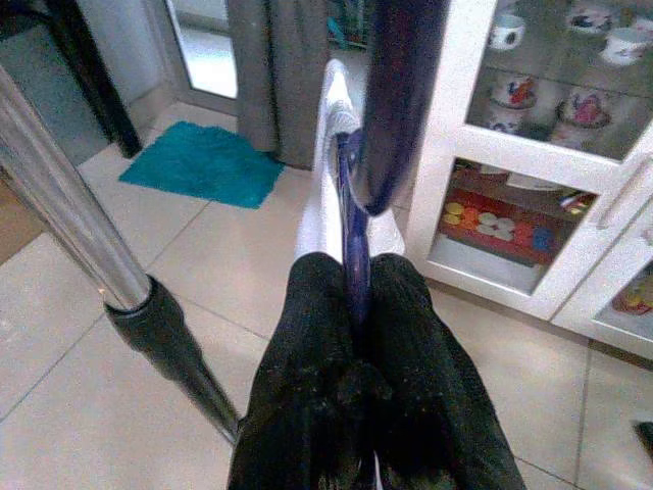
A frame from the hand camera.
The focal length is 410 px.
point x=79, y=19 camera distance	105.0 centimetres
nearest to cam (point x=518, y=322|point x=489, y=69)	point x=489, y=69
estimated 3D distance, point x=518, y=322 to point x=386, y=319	94.7 centimetres
